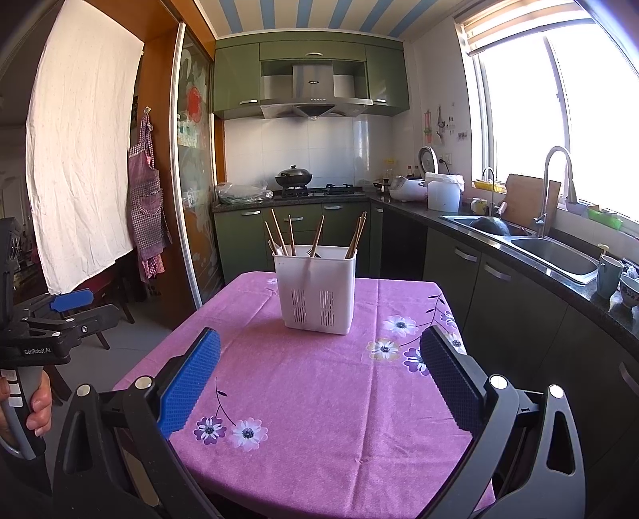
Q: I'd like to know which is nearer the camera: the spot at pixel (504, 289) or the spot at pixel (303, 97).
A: the spot at pixel (504, 289)
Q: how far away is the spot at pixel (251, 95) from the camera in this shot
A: 1.66 m
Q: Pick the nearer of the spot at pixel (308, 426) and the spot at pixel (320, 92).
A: the spot at pixel (308, 426)
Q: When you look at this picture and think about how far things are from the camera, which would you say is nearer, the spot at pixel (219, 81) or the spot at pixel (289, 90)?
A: the spot at pixel (219, 81)
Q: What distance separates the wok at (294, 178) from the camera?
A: 1.95 m
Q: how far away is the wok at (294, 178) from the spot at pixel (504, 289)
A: 1.74 m
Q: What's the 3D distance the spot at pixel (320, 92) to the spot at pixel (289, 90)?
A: 0.41 m
